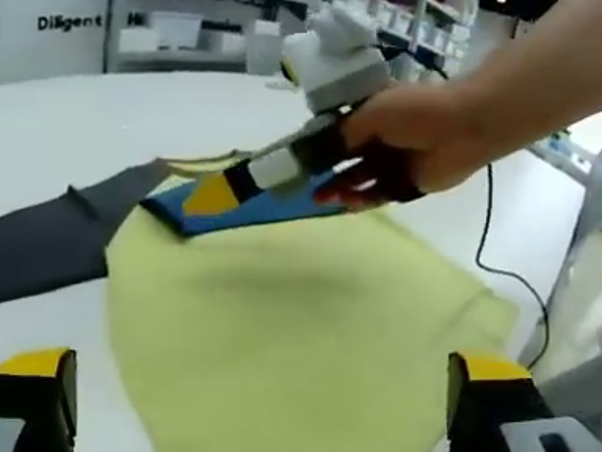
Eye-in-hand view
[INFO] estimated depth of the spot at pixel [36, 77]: 1721 mm
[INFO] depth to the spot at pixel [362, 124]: 216 mm
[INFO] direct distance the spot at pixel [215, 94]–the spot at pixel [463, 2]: 4936 mm
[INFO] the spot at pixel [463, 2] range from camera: 3708 mm
